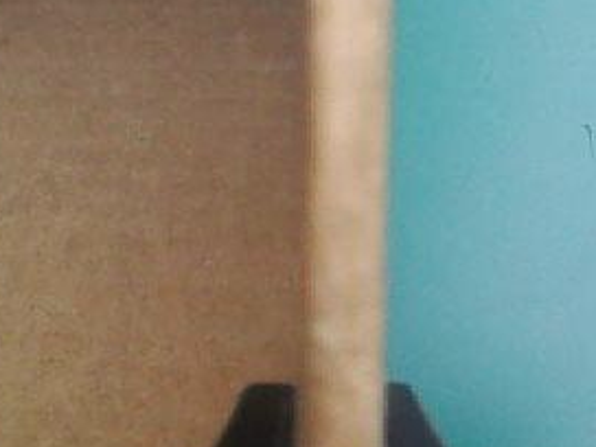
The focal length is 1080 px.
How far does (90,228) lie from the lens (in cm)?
16.8

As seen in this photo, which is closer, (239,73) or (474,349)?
(239,73)

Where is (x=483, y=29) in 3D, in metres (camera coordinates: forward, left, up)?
(0.407, -0.070, 0.074)

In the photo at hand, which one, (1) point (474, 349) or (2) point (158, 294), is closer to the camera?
(2) point (158, 294)

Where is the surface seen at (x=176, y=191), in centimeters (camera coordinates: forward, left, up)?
(16.6, 1.9, 0.5)

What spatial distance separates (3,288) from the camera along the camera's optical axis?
0.170m

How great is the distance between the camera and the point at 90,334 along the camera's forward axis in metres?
0.169

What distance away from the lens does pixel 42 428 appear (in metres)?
0.171

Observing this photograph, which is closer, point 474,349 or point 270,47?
point 270,47

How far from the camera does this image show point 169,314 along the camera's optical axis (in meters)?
0.168

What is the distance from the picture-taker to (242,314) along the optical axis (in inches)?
6.58

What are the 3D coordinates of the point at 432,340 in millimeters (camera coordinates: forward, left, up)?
(373, -46, -40)

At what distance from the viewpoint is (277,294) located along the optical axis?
6.56 inches

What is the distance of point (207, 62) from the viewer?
165mm

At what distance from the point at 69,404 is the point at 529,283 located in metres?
0.232

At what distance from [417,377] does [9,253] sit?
8.77 inches

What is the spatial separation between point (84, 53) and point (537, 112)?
25.5 cm

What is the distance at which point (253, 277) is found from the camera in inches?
6.56

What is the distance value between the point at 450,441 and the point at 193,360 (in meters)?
0.209
